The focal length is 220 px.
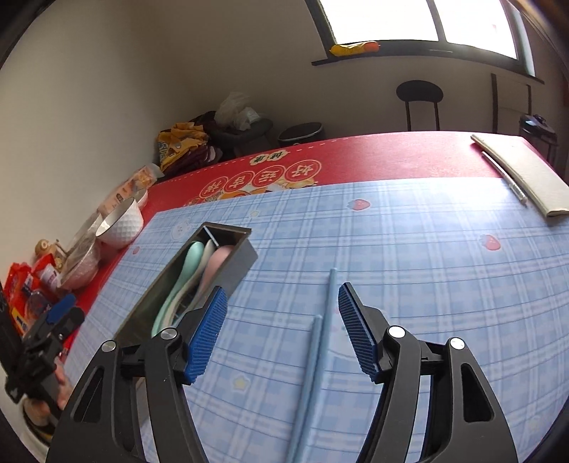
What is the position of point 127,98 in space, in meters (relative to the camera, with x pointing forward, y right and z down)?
(0.704, -0.736, -0.663)

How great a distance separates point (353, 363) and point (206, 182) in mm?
523

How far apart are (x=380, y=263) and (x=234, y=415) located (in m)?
0.199

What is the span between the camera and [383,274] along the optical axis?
19.5 centimetres

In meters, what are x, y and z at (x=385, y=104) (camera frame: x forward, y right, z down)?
(0.886, 0.536, -0.676)

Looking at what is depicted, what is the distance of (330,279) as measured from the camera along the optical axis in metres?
0.213

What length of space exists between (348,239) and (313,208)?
0.081 m

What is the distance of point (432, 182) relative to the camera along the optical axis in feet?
0.848

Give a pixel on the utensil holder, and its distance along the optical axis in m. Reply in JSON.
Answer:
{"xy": [228, 271], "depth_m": 0.230}

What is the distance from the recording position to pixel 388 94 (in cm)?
84.1

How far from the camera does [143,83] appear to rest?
762mm

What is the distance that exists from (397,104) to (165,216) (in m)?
1.143

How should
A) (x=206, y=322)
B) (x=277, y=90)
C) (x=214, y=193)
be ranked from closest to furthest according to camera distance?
(x=206, y=322)
(x=214, y=193)
(x=277, y=90)

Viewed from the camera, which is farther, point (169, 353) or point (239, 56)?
point (239, 56)

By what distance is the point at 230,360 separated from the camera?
181 mm

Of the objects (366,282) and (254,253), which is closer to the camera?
(366,282)

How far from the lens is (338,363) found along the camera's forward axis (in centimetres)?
15.1

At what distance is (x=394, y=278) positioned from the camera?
18.7 centimetres
